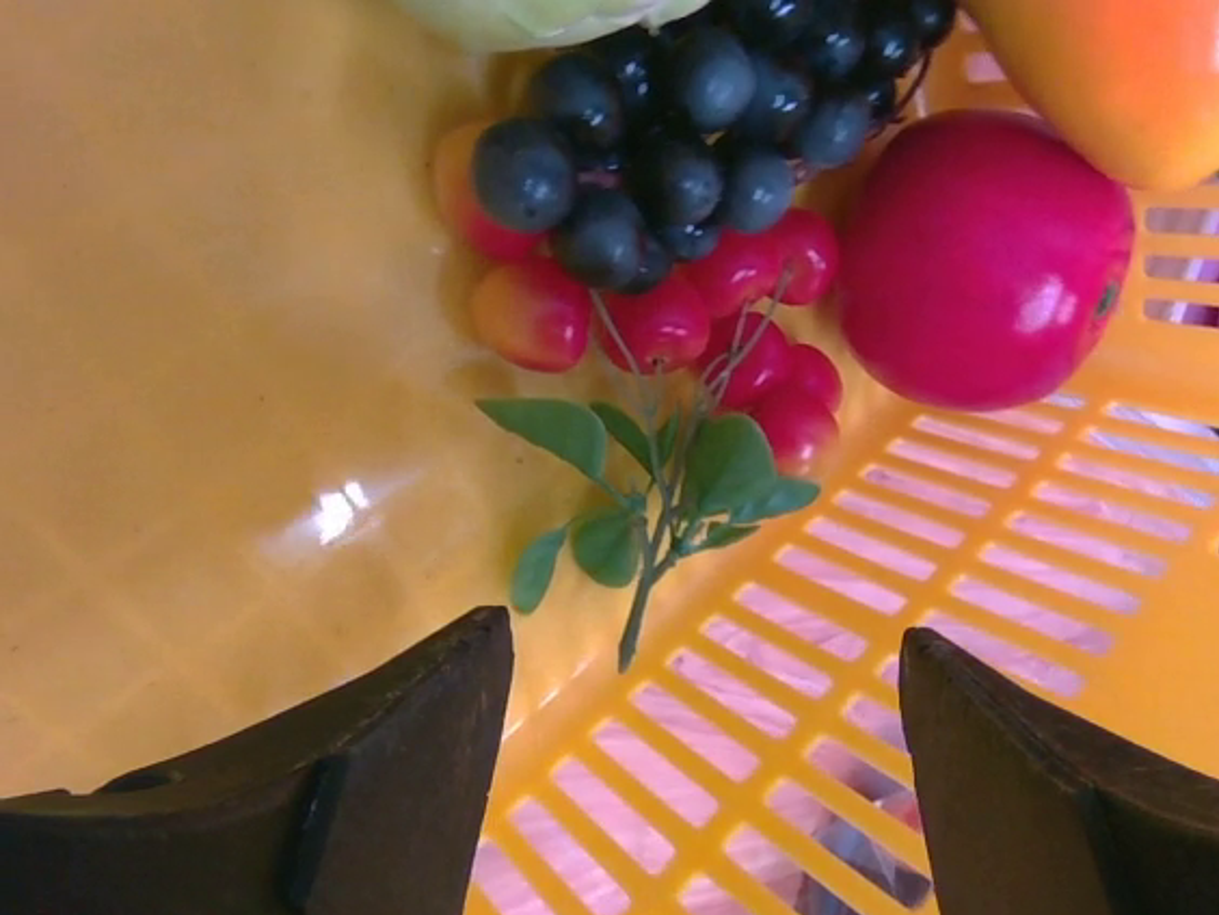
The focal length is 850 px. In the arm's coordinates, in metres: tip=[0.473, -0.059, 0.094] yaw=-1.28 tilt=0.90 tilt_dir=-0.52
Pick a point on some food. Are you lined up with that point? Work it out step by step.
Food: at (986, 239)
Going straight down, the gripper lands at: (495, 532)
Gap right in the image ≈ 0.102 m
Gap up in the image ≈ 0.070 m
Image right, in the arm's axes = (cos(yaw), sin(yaw)) = (cos(-1.28), sin(-1.28)) = (0.287, -0.958)
Image up, in the arm's axes = (-sin(yaw), cos(yaw)) = (0.958, 0.287)
Move = gap right × image right + gap up × image up = 0.102 × (0.287, -0.958) + 0.070 × (0.958, 0.287) = (0.096, -0.078) m
Target = tip + move = (0.473, -0.059) + (0.096, -0.078) = (0.569, -0.137) m
Distance to move = √(0.096² + (-0.078)²) = 0.124 m
Lined up (within 0.02 m)? 0.124 ≥ 0.02, so no
